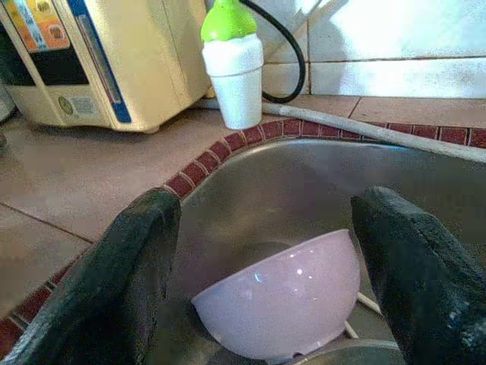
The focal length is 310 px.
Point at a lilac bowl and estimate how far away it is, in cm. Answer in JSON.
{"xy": [285, 293], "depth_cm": 19.4}
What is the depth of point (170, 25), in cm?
27.7
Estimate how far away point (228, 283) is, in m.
0.199
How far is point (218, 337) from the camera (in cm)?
23.0
